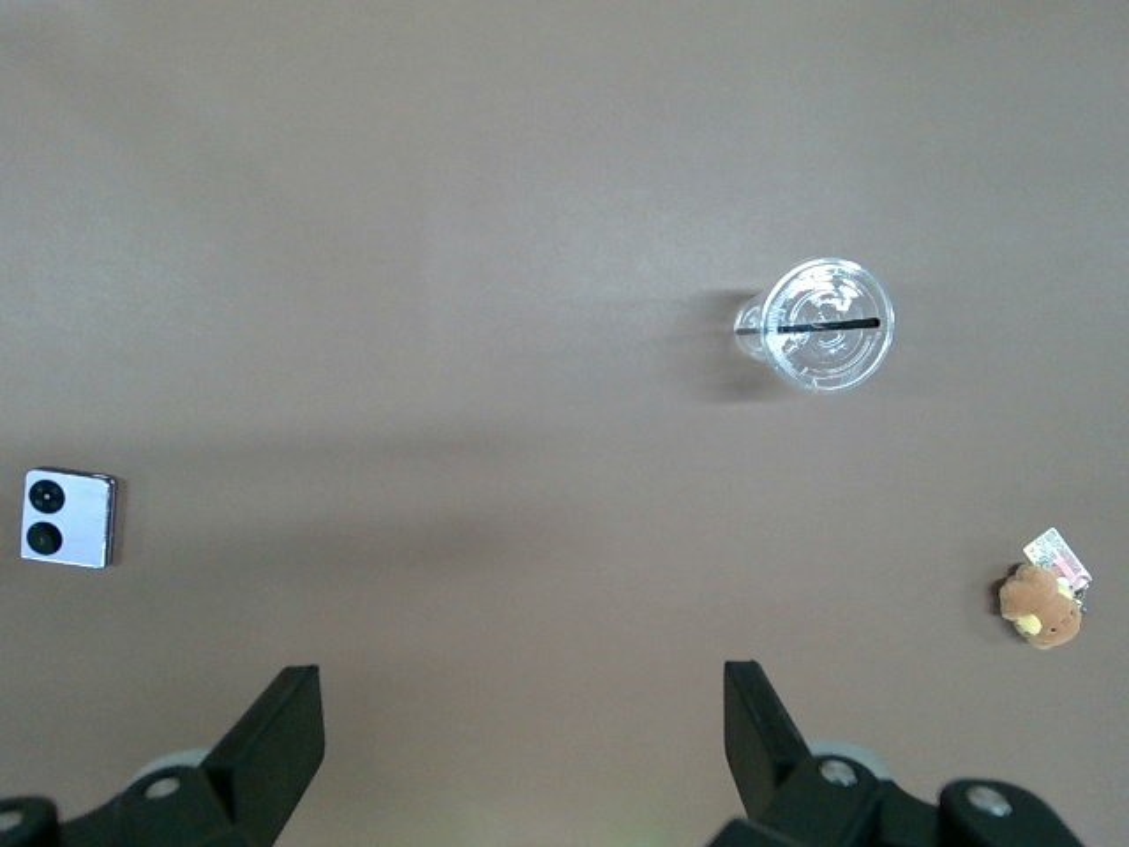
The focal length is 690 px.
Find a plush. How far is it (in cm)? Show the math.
Position in the image: (1045, 613)
Endpoints: (1010, 577), (1070, 637)
Size in pixels = √((1070 − 1010)² + (637 − 577)²) = 85 px
Real size ≈ 7.7 cm
Distance from the camera = focal length × real size / size in pixels = 690 × 7.7 / 85 = 62.5 cm
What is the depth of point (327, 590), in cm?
65.5
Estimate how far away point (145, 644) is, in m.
0.659
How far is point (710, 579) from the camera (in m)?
0.659
